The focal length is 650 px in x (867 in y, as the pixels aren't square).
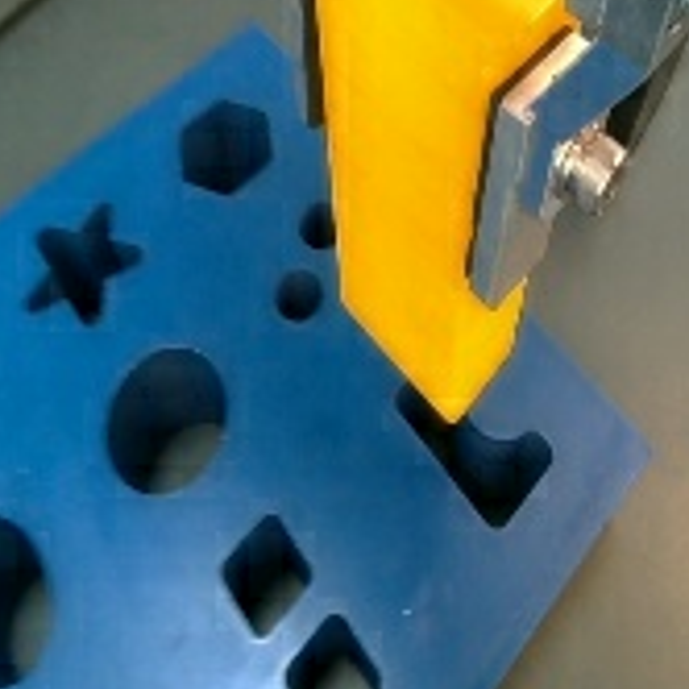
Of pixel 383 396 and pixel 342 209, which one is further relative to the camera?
pixel 383 396

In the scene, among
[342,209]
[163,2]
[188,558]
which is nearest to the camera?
[342,209]

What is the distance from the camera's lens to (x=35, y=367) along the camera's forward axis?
0.796 feet

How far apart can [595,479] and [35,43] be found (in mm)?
358

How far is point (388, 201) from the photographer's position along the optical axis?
0.15 metres

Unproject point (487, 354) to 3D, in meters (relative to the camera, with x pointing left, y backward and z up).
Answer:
(-0.040, -0.182, -0.002)

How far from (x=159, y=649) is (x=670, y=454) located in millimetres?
209

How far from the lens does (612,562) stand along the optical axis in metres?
0.26

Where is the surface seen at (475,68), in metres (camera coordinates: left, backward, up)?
(-0.023, -0.110, 0.036)

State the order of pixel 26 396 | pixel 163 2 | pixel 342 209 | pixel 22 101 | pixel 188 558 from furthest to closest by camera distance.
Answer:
pixel 163 2 > pixel 22 101 > pixel 26 396 > pixel 188 558 > pixel 342 209

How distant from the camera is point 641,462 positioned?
21.9 cm

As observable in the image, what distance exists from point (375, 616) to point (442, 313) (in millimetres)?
83

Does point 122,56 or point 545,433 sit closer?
point 545,433

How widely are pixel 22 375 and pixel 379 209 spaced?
15.6 centimetres

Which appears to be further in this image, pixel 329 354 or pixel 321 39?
pixel 329 354

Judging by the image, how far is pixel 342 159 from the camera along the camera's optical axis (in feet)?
0.51

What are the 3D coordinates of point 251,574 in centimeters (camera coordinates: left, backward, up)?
(3.3, -23.5, -6.1)

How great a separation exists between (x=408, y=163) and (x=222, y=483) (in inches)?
4.70

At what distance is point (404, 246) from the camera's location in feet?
0.51

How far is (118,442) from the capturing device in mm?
241

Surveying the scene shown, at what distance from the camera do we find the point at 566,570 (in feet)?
0.68

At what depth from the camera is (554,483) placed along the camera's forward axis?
0.22 meters
